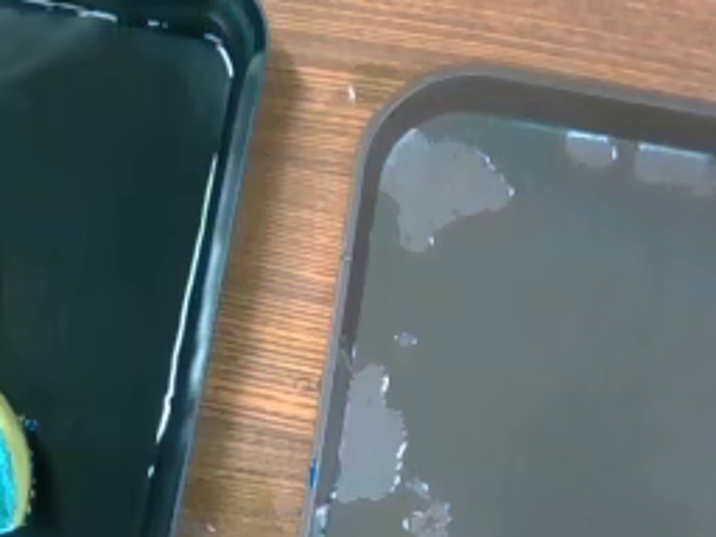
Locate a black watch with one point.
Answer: not in the image
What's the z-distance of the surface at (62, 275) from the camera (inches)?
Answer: 13.0 inches
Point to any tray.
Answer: (625, 510)
